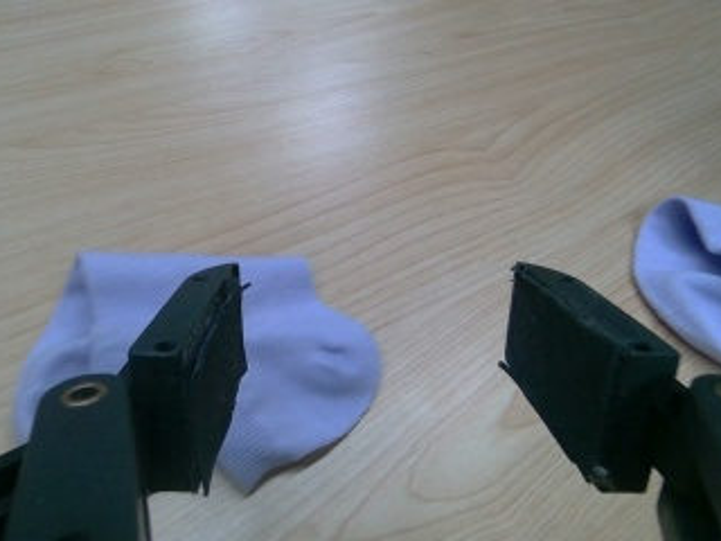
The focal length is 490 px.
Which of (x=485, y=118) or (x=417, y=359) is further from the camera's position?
(x=485, y=118)

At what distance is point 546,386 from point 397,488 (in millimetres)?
88

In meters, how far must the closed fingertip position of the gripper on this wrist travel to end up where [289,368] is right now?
0.070

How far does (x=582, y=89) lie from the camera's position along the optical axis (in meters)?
0.330

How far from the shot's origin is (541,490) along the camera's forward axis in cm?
16.7

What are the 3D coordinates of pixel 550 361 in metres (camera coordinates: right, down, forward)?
(0.034, 0.016, 0.090)

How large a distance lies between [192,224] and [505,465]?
0.529 ft

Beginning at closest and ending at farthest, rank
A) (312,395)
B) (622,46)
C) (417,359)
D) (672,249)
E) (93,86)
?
(312,395) < (417,359) < (672,249) < (93,86) < (622,46)

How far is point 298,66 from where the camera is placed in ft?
1.012

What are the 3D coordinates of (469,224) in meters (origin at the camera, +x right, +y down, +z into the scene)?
(0.052, -0.022, 0.241)

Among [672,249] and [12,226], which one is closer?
[12,226]

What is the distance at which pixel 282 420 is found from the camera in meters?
0.165

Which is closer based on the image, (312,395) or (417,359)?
(312,395)

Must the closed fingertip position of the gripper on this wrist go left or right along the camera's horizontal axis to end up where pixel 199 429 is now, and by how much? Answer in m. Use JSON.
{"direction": "left", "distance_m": 0.026}

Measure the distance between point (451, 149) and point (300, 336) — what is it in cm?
15.1

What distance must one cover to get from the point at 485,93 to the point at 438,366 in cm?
19.8

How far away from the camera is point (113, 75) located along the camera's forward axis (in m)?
0.280

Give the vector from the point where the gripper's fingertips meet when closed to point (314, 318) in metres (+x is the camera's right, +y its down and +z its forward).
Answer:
(-0.019, 0.011, 0.072)

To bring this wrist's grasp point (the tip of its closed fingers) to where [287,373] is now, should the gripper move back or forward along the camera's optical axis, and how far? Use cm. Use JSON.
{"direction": "forward", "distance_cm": 5.9}

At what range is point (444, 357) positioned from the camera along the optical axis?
0.194m

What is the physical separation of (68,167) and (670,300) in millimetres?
284

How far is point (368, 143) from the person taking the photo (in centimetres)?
26.9

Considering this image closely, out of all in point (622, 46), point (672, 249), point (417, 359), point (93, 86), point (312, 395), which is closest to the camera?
point (312, 395)

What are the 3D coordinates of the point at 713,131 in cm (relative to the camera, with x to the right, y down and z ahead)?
(21.6, -8.5, 31.5)

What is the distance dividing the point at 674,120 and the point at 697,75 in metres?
0.071

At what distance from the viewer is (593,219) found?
0.253 m

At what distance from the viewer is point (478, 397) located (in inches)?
7.28
